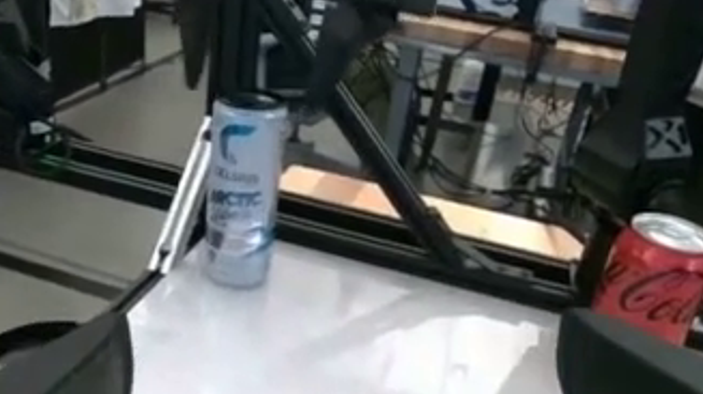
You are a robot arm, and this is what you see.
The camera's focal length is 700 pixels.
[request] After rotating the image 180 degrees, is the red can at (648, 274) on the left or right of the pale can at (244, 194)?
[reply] left
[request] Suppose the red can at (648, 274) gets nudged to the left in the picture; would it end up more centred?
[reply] yes
